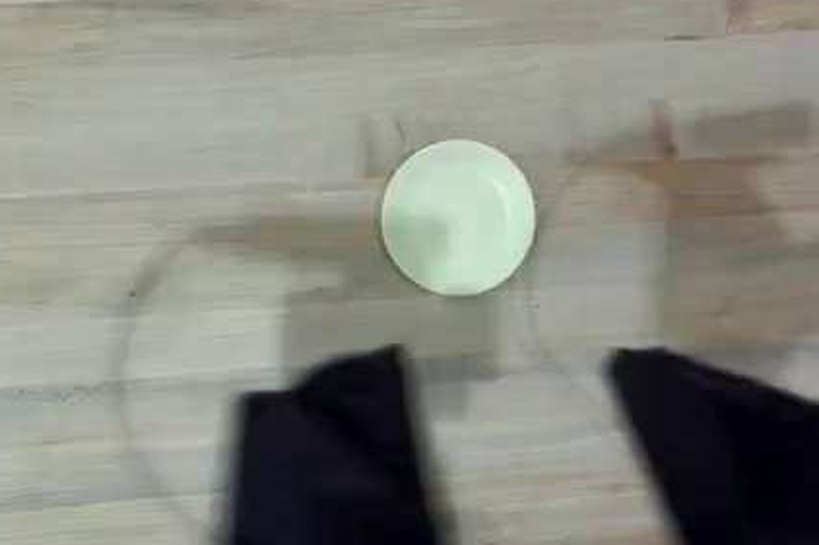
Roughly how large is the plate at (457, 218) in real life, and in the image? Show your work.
True span ≈ 11.8 cm
Edge pixels: (379, 218), (536, 218)
Span in pixels = 536 − 379 = 157 px
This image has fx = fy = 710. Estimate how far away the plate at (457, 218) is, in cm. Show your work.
Depth = focal length × true span / span in pixels = 710 × 11.8 / 157 = 53.4 cm
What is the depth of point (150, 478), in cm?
52.9
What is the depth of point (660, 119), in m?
0.537
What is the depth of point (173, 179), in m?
0.518
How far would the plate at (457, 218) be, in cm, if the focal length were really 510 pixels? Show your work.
Depth = focal length × true span / span in pixels = 510 × 11.8 / 157 = 38.3 cm
